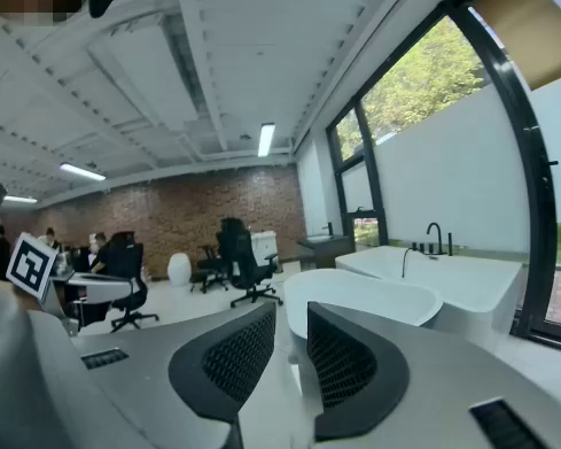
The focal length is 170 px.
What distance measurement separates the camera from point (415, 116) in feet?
6.94

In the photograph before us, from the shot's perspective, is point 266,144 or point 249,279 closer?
point 249,279

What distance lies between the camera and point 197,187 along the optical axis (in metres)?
6.68

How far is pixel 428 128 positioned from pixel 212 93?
4.18 metres

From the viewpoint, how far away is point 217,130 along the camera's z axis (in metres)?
4.61

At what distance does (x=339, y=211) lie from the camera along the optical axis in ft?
16.32

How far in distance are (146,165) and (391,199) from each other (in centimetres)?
858.5

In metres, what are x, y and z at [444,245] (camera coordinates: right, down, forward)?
(2.474, 0.348, 2.013)

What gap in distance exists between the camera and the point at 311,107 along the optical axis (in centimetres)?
434.3

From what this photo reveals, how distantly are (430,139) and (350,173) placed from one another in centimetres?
242.0

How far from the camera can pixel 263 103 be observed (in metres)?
4.17

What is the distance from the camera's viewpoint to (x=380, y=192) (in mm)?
3330

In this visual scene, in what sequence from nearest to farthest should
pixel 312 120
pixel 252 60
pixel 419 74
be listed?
pixel 419 74
pixel 252 60
pixel 312 120

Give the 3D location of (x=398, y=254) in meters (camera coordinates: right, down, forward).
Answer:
(1.928, 0.512, 2.491)

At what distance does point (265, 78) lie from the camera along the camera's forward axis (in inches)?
127.78

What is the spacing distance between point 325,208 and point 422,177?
9.521ft

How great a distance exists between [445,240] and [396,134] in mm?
2070

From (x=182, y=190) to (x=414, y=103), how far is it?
7717mm

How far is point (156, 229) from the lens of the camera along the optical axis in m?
6.34

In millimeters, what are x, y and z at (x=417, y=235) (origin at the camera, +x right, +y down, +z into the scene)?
(2387, 228, 2556)

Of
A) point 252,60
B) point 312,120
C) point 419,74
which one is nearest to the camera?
point 419,74

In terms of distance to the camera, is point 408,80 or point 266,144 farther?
point 266,144

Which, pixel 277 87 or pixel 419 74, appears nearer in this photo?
pixel 419 74
